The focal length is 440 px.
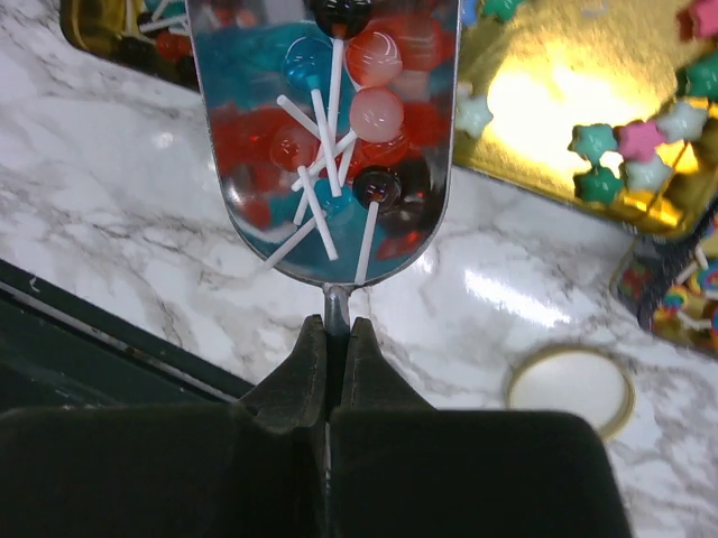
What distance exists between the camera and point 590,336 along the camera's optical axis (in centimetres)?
30.3

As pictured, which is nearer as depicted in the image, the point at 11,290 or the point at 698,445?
the point at 698,445

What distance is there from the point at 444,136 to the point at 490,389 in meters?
0.257

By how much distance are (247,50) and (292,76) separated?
0.012 meters

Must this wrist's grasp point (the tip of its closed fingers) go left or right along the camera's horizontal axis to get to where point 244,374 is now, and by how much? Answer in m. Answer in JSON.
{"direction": "left", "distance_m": 0.089}

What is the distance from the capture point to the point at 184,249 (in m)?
0.325

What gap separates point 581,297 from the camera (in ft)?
0.966

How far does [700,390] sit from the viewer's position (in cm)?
30.5

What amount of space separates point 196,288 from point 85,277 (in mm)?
94

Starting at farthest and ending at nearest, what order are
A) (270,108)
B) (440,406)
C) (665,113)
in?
(440,406), (665,113), (270,108)

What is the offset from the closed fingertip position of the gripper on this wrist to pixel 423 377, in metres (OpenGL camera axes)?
(0.052, -0.060, -0.183)

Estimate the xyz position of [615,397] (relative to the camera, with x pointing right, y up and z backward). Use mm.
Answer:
(183, -91, -316)

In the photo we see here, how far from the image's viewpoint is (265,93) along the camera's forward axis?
0.110m

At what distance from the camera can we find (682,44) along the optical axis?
235 mm

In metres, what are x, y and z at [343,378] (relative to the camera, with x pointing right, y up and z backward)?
(-0.004, -0.023, -0.095)

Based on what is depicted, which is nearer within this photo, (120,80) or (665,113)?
(665,113)

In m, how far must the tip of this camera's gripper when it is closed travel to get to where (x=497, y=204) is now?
0.173

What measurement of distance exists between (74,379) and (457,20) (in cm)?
42.1

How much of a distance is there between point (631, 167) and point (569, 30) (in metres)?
0.083

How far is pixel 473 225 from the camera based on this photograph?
11.35 inches

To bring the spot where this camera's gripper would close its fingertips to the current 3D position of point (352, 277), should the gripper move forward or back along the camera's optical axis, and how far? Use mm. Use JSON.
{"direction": "back", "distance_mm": 26}

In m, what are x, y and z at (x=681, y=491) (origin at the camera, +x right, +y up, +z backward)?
(0.246, -0.169, -0.335)

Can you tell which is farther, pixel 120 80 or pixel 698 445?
pixel 698 445

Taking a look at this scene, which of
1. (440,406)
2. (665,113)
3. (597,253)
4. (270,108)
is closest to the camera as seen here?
(270,108)

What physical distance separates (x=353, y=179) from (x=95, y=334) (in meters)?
0.342

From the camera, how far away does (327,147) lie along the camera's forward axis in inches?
4.37

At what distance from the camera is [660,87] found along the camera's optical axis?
0.243 m
